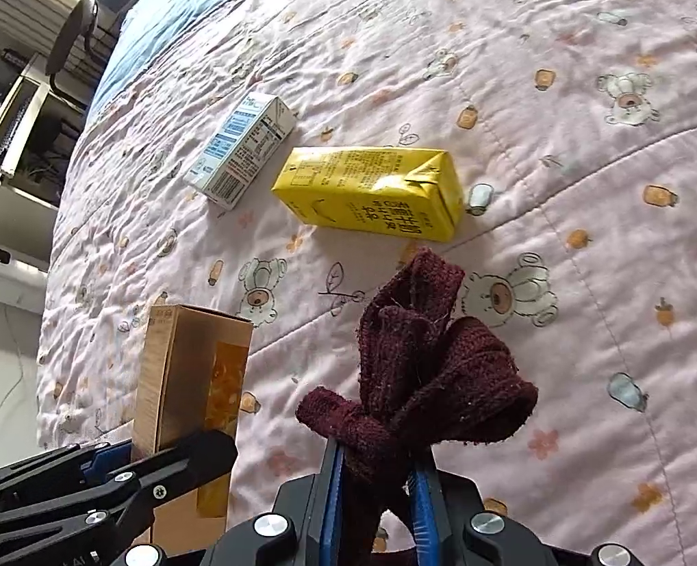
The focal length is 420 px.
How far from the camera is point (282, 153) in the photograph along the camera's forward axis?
0.377 metres

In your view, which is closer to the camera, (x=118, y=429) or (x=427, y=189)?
(x=427, y=189)

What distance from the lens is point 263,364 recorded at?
0.302 metres

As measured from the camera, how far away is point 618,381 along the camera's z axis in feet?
0.617

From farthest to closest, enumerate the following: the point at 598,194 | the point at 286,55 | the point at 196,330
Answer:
the point at 286,55 > the point at 598,194 > the point at 196,330

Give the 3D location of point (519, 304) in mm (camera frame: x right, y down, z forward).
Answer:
(99, 11, 231)

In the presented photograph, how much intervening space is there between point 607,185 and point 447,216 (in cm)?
10.8

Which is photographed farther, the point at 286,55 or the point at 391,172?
the point at 286,55

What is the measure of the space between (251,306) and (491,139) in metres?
0.220

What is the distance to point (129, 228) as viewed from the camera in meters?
0.474

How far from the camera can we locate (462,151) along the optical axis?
0.286 meters

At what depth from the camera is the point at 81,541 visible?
8.0cm

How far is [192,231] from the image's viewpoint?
399 mm

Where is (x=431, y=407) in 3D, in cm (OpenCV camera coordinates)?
(2.0, 3.0, 9.8)

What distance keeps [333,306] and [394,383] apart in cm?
18.8

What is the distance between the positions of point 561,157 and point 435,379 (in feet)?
0.713

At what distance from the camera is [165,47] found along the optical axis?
68.7 cm

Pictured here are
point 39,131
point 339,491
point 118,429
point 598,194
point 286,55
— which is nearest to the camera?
point 339,491

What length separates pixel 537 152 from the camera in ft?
0.838

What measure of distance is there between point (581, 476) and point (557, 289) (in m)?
0.106

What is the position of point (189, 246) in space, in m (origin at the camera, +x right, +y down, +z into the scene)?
(-0.155, -0.039, 0.393)

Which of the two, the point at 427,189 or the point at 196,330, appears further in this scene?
the point at 427,189

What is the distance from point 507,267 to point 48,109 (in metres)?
2.045
